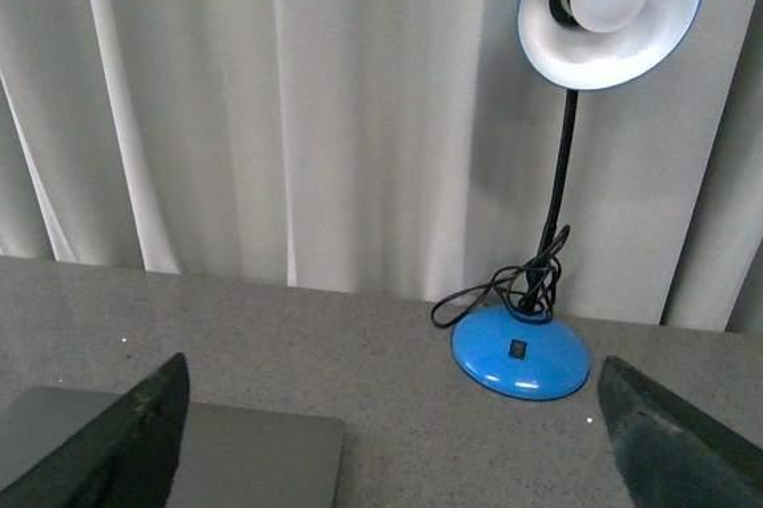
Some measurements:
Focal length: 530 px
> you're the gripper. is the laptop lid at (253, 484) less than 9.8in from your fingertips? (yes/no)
No
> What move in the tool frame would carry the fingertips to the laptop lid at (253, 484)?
Left by 3.0in; down by 11.6in; forward by 7.4in
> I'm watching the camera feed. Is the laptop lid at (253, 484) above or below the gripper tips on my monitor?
Below
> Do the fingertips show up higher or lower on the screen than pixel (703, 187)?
Lower
